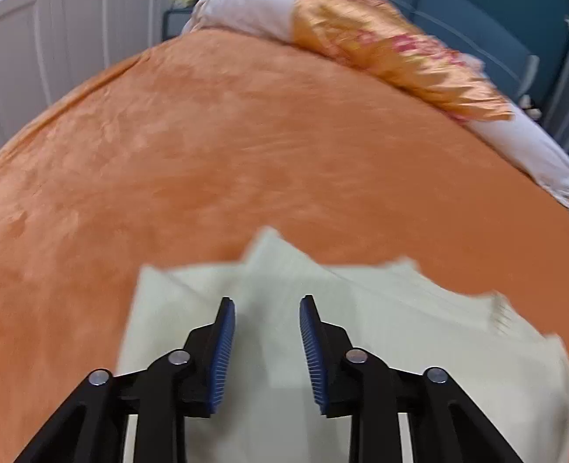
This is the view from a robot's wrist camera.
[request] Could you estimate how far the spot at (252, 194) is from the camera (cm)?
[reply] 25.1 cm from the camera.
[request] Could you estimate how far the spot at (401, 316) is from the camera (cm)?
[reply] 18.9 cm from the camera.
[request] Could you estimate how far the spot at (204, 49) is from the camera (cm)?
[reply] 52.4 cm from the camera.
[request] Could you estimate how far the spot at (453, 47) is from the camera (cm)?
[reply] 105.7 cm from the camera.
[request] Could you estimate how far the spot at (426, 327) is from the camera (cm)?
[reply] 18.9 cm from the camera.
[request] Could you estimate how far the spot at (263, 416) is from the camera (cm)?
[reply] 12.7 cm from the camera.
